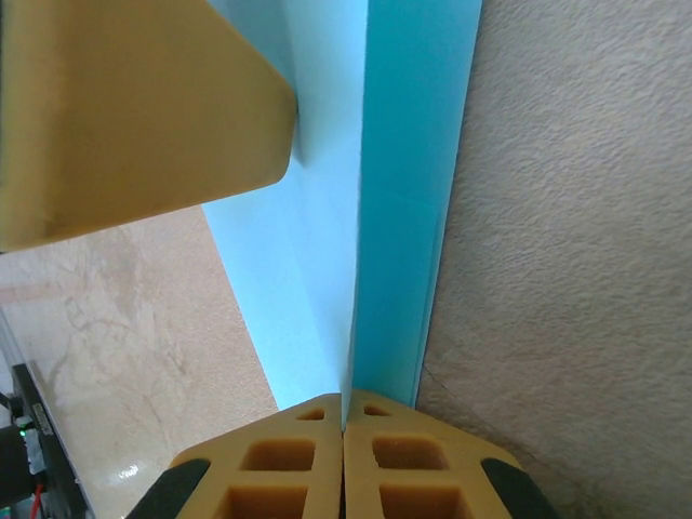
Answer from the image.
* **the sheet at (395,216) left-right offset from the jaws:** right 8mm
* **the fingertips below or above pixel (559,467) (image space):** above
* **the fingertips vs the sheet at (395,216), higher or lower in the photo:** lower
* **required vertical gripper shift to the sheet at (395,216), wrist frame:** up 45mm
